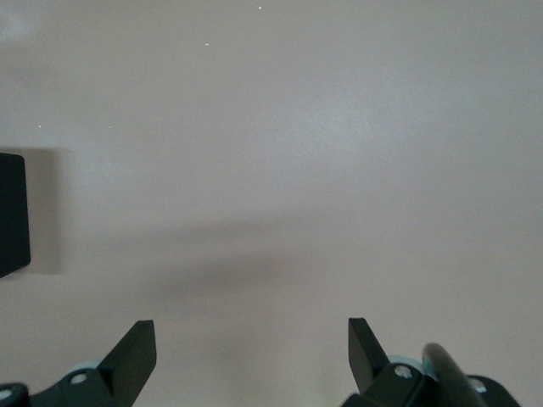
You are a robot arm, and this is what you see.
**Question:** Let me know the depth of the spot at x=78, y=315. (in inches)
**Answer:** Approximately 27 inches.

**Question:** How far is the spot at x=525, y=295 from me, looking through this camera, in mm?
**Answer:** Maybe 607 millimetres.

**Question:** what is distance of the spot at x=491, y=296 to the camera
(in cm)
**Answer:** The depth is 61 centimetres.

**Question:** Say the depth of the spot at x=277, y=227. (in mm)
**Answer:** The spot at x=277, y=227 sits about 628 millimetres away.

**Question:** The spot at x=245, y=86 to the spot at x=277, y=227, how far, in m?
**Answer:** Around 0.27 metres, point to point.

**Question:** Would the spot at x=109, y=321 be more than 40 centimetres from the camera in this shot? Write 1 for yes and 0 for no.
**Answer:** 1

